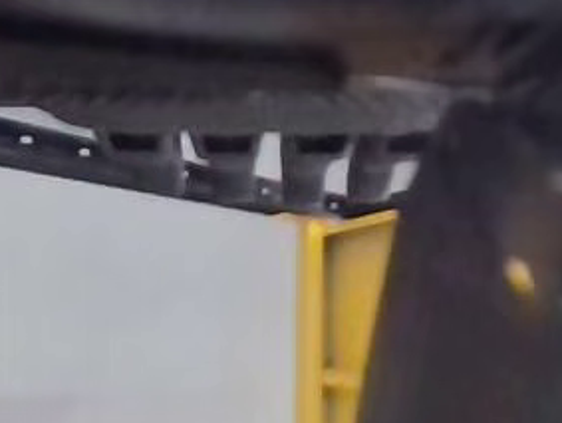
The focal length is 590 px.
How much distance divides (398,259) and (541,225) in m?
0.012

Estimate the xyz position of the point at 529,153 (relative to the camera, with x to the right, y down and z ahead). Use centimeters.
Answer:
(2.0, -0.5, 4.9)

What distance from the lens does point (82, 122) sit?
74 mm

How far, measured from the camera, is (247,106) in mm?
64

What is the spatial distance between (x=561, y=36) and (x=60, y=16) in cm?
4.2

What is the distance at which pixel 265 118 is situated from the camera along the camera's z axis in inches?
2.67

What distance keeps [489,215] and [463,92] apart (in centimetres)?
1.4

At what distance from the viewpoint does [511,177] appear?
0.049m

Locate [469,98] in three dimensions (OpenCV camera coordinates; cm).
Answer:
(1.7, -1.0, 5.6)

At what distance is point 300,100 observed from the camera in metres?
0.062

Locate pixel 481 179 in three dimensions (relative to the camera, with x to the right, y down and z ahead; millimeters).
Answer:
(17, -3, 51)

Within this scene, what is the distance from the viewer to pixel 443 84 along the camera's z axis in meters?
0.055

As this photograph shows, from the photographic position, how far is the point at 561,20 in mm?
50

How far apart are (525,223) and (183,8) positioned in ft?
0.104

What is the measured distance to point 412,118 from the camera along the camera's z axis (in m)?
0.062

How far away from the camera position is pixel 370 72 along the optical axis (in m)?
0.055
